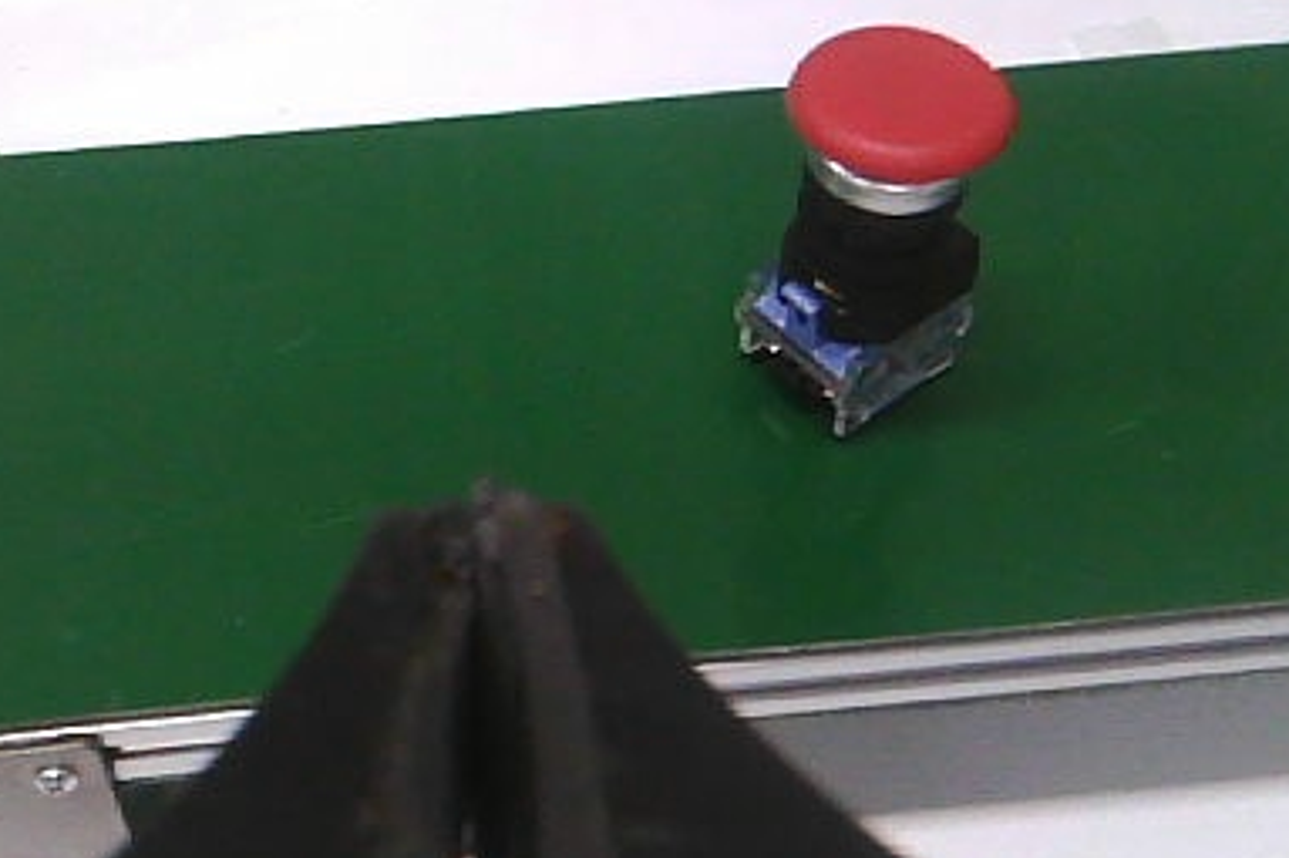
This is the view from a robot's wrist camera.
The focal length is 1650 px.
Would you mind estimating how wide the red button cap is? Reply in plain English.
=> The estimated width of the red button cap is 0.040 m.
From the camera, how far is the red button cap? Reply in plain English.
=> The camera is separated from the red button cap by 0.301 m.
